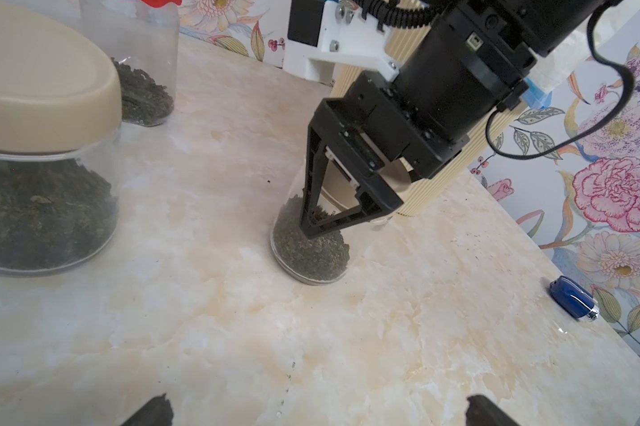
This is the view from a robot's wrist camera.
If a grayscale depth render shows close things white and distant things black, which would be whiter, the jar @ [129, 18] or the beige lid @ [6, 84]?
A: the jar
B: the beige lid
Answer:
B
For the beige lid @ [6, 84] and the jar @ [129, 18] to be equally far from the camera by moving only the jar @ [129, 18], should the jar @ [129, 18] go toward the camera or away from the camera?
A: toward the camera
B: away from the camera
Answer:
A
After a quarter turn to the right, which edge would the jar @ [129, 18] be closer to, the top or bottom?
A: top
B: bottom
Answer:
A
